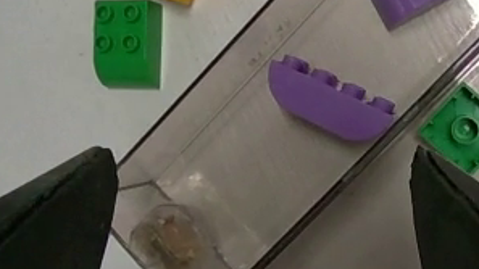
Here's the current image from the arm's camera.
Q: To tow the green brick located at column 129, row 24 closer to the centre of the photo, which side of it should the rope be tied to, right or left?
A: right
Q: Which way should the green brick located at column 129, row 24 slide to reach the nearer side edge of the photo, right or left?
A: left
